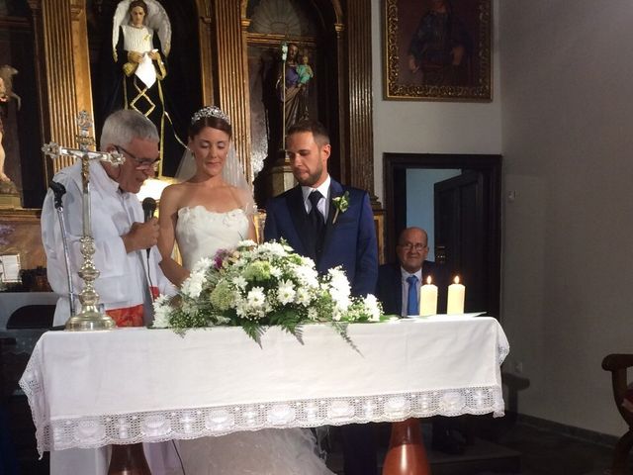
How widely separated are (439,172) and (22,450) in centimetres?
654

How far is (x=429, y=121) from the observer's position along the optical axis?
6.41 meters

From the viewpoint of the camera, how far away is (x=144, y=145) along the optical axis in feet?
9.27

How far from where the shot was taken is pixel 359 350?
2.36 meters

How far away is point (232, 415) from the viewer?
2238 mm

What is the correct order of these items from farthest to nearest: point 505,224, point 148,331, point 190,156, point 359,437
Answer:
point 505,224
point 190,156
point 359,437
point 148,331

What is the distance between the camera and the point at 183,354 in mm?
2211

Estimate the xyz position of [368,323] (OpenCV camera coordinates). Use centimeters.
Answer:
(21, 35, 242)

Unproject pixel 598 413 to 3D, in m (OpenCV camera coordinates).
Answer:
(2.43, 1.51, 5.08)

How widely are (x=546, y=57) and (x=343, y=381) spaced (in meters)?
4.72

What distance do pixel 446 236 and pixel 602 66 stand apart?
9.19 ft

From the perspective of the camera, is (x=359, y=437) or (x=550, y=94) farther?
(x=550, y=94)

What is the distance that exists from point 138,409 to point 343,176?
431cm

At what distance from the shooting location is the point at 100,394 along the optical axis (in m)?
2.14

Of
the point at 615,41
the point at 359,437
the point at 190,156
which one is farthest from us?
the point at 615,41

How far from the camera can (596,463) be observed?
180 inches

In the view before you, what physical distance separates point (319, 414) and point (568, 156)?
4230 millimetres

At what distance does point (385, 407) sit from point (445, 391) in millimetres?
277

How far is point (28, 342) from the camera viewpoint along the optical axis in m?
4.33

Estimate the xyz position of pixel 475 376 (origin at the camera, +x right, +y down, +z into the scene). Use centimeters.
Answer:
(67, 59, 250)

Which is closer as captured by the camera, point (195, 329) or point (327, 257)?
point (195, 329)

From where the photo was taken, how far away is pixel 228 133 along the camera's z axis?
3.04 m

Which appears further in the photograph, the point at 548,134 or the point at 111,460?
the point at 548,134
